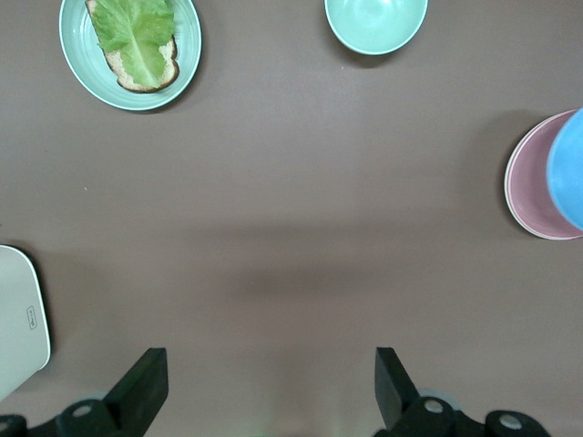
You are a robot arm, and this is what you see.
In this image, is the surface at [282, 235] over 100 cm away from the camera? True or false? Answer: False.
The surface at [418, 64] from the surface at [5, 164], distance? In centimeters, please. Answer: 65.7 cm.
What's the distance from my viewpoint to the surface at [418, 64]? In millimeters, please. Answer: 518 mm.
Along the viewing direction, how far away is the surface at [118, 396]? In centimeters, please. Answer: 11.4 cm.
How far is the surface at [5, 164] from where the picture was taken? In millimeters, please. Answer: 554 mm.
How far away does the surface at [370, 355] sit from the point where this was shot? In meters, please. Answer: 0.616 m.
